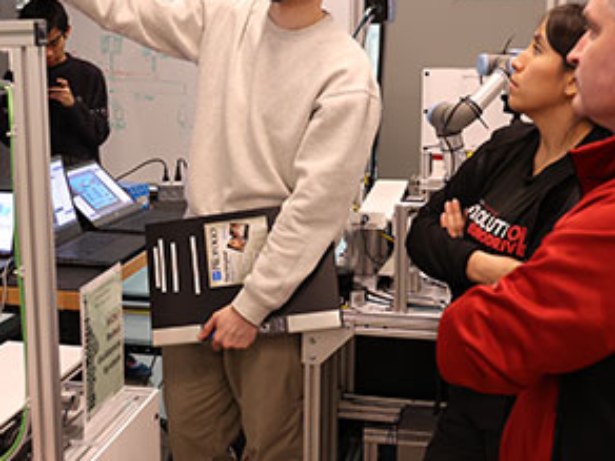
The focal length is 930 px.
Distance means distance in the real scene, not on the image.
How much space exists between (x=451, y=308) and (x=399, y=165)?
2441 mm

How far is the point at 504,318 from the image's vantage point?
4.14 ft

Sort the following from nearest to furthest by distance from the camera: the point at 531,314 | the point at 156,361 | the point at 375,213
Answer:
the point at 531,314, the point at 375,213, the point at 156,361

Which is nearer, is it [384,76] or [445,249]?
[445,249]

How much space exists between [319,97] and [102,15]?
1.71 ft

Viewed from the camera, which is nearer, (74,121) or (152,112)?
(74,121)

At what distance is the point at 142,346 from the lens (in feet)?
12.1

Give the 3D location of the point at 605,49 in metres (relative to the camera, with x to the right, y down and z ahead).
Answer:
(0.38, -0.23, 1.24)

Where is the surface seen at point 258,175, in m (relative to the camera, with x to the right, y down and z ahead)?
(-0.11, -0.12, 2.08)

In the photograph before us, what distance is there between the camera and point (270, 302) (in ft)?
6.76

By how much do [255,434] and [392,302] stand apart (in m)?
0.50

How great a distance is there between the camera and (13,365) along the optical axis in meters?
1.82

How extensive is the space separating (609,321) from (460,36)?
253 centimetres

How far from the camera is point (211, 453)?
7.30 ft

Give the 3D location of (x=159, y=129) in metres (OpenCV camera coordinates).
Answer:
(-0.70, -0.48, 4.38)

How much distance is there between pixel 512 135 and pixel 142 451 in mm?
989

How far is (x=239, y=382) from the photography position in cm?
220

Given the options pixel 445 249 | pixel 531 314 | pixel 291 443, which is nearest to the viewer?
pixel 531 314

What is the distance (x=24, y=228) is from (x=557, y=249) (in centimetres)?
78

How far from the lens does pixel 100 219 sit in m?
3.10

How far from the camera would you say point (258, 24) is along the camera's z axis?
2.09m

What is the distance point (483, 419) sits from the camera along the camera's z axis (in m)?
1.84
